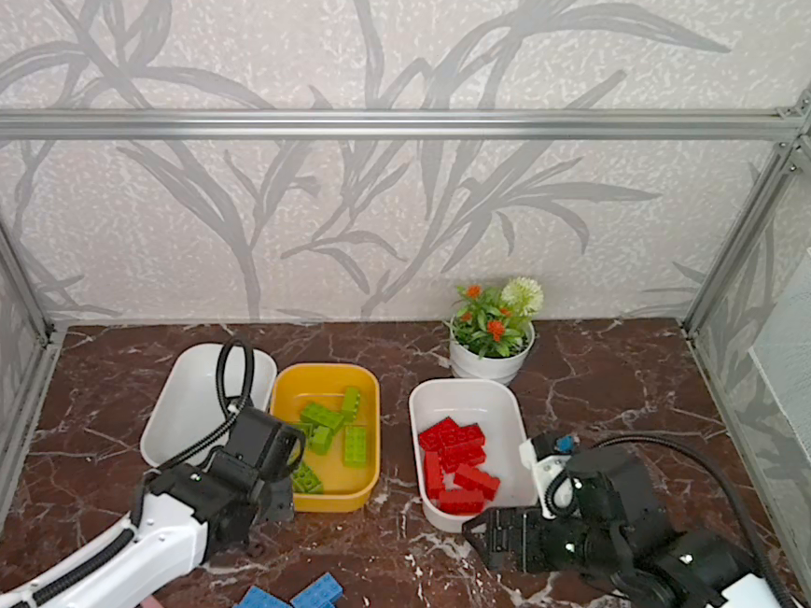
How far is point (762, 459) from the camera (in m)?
1.099
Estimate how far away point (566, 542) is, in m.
0.677
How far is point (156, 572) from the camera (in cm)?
54.7
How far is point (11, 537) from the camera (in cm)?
97.2
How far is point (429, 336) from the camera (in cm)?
121.9
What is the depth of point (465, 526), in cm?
76.7
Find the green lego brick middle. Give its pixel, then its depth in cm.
(356, 453), 103.3 cm
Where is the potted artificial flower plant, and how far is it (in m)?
(491, 332), 1.017 m
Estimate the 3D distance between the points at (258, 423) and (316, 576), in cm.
33.7
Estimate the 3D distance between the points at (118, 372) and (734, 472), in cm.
99.5
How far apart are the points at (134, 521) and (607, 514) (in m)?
0.409
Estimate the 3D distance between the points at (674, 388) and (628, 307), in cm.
18.9
